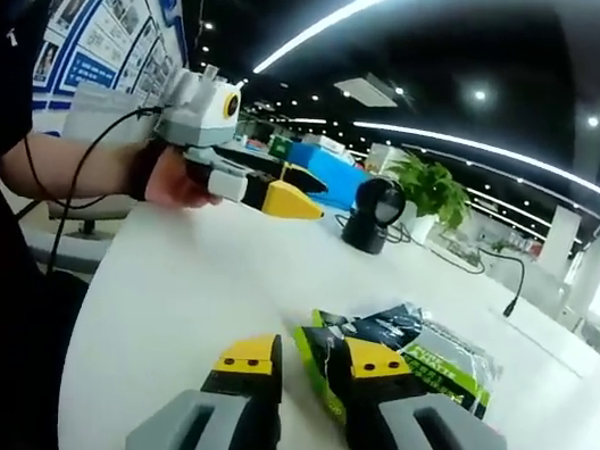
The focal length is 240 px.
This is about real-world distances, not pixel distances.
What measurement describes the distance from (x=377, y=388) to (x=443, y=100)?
4089 millimetres

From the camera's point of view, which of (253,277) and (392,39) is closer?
(253,277)

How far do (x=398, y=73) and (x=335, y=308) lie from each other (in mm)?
3859

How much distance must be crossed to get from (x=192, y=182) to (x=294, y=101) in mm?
6201

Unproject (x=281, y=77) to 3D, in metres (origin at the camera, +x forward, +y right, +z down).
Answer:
(4.867, -0.506, -3.419)

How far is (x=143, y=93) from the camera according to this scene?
2867 mm

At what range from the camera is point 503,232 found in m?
3.90

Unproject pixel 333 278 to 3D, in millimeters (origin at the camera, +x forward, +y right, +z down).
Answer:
(261, 37, 60)

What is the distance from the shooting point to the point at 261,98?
554.4 cm

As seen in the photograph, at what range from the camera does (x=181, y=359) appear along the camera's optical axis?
9.6 centimetres

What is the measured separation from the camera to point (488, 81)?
73.62 inches

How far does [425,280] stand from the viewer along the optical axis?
391mm

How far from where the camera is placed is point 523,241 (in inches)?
138.90

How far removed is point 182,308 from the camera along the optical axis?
0.430 feet

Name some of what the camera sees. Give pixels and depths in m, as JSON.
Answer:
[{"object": "white table", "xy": [172, 283], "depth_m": 0.147}, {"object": "potted plant", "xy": [433, 186], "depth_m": 0.752}, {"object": "blue box", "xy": [331, 169], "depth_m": 0.709}]

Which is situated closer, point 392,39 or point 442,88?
point 392,39

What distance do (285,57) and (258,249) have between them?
16.091ft

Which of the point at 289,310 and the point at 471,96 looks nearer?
the point at 289,310
